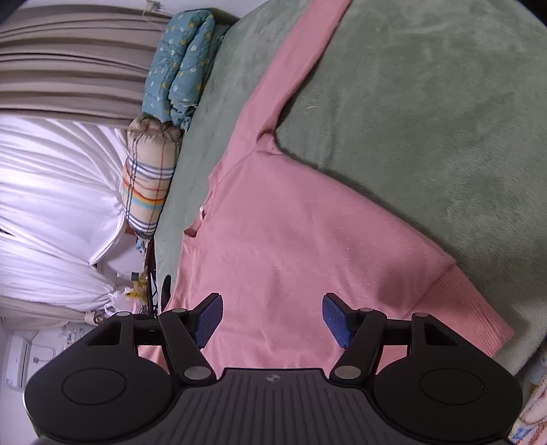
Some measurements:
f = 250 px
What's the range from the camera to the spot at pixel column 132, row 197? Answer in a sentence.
Its depth is about 137.8 centimetres.

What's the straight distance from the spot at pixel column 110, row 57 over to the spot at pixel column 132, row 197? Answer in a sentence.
It comes to 101.1 centimetres.

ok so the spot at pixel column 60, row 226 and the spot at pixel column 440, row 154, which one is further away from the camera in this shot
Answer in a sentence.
I think the spot at pixel column 60, row 226.

